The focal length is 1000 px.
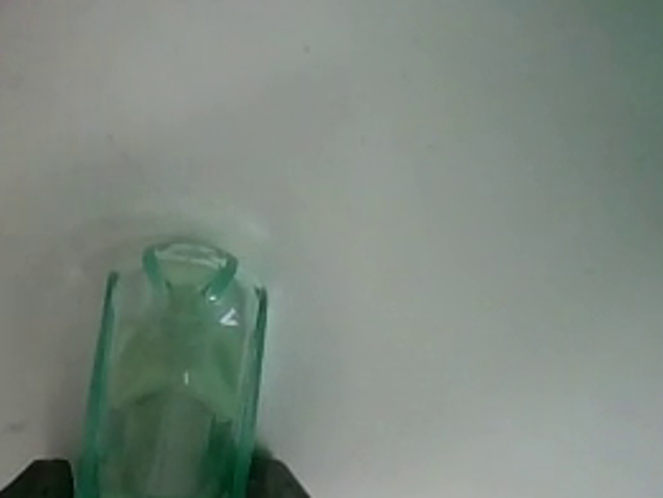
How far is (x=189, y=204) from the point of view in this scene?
0.123 meters

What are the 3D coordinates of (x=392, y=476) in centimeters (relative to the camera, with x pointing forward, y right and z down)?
(14.7, 0.9, 3.4)

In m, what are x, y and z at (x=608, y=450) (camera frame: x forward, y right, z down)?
(0.146, 0.039, 0.029)

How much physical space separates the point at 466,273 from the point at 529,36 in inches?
1.19

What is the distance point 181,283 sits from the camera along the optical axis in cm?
12.6

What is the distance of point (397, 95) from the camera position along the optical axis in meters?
0.118

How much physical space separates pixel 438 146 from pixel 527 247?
0.018m

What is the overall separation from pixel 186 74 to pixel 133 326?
33 millimetres

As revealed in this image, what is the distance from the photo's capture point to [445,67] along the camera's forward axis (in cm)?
11.7

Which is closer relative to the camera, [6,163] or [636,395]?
[6,163]

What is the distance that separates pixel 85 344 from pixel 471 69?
0.061 meters

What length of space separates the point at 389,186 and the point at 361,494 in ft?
0.168

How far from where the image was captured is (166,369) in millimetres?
127

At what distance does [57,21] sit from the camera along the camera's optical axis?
0.111 metres

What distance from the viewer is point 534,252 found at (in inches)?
5.08

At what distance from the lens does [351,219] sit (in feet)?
0.412

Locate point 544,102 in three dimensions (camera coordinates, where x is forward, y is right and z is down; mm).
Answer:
(119, 24, -16)

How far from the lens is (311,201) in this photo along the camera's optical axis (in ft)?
0.407
